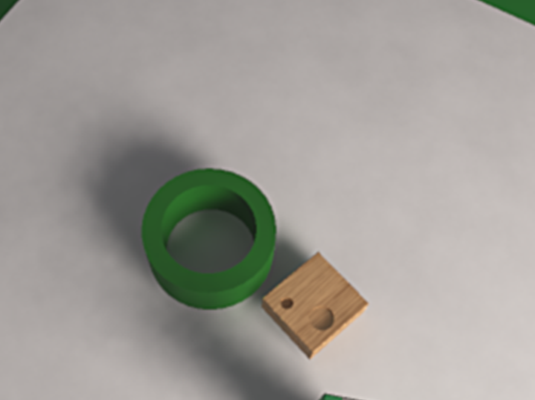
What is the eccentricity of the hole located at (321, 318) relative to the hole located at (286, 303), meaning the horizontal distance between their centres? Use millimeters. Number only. 30
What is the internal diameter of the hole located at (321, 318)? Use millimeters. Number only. 20
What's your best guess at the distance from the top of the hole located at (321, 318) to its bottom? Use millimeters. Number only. 4
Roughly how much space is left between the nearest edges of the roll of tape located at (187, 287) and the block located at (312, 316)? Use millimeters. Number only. 13
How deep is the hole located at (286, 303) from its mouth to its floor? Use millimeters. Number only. 5
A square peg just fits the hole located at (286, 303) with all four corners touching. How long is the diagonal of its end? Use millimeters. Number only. 10
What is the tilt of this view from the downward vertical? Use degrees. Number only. 25
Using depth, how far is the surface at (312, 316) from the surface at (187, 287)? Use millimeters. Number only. 103
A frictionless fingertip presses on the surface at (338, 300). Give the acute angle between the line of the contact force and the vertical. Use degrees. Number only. 0
